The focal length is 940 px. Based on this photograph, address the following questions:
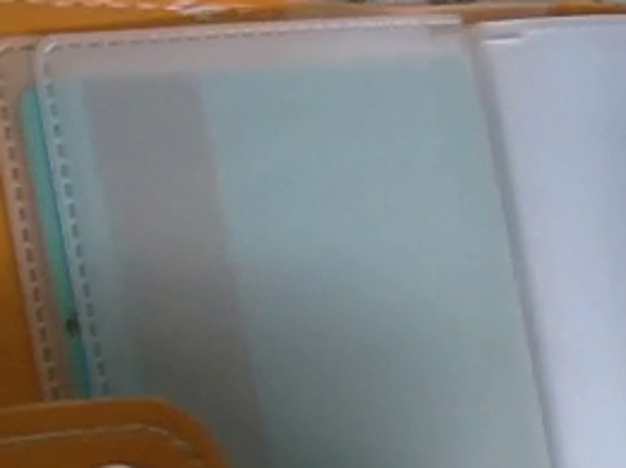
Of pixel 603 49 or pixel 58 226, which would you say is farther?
pixel 603 49

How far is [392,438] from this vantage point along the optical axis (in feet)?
0.355

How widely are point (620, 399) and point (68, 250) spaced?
78 millimetres

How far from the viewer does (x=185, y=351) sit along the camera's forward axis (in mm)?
99

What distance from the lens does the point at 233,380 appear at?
0.101 metres

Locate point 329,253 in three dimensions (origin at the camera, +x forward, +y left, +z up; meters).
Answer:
(0.109, -0.002, -0.002)

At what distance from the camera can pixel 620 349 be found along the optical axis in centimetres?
12.9

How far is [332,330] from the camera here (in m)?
0.107

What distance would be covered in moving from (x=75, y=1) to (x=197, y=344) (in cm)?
4.1

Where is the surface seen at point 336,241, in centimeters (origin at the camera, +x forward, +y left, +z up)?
(11.0, -0.3, -0.1)

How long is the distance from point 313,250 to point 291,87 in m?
0.019

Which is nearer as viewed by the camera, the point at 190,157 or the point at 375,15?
the point at 190,157

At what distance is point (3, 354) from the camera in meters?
0.094

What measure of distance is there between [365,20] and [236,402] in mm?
51

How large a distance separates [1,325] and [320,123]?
0.042 meters

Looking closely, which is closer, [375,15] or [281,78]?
[281,78]

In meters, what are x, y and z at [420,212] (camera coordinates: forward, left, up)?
(0.116, -0.013, 0.002)

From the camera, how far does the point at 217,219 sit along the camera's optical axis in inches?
4.09

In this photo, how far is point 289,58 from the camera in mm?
112

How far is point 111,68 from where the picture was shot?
103 mm
